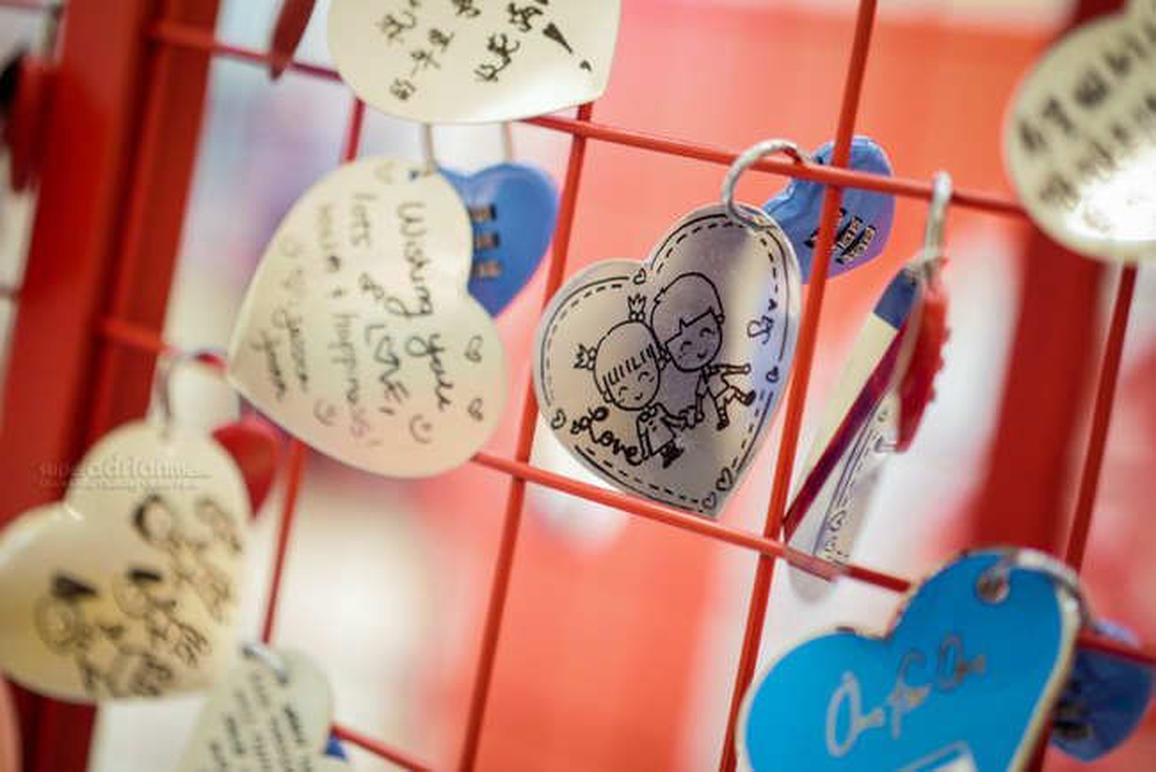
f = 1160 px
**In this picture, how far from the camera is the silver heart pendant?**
23.3 centimeters, roughly.

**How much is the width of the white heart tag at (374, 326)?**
7.0 centimeters

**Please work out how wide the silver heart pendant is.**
I'd say 6.0 centimeters.

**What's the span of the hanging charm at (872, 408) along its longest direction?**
Looks like 8.5 centimeters.

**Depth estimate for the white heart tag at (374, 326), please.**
About 25.5 centimeters from the camera.

